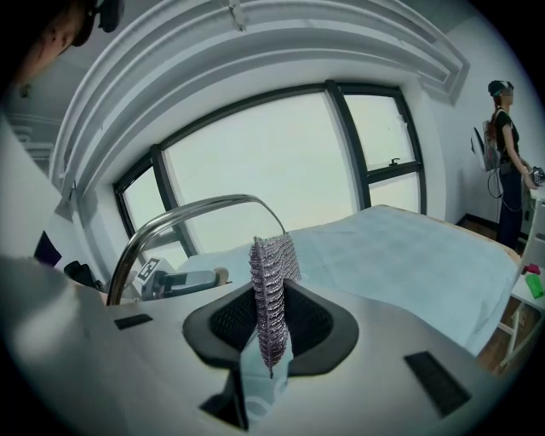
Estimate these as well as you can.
Looking at the spot at (355, 215) and the spot at (364, 227), the camera sits closer to the spot at (364, 227).
The depth of the spot at (306, 154) is 99.0 cm.
The segment joining the spot at (364, 227) and the spot at (306, 154) has a length of 75.0 cm.
From the viewpoint of this photo, the spot at (238, 101) is 85.5 cm away.
The spot at (237, 122) lies at roughly 95.0 cm from the camera.
Looking through the camera, the spot at (273, 154) is about 100.3 cm away.
The distance between the lens and the spot at (287, 222) is 111.9 cm.
Between the spot at (355, 215) and the spot at (273, 154), the distance is 76.9 cm.
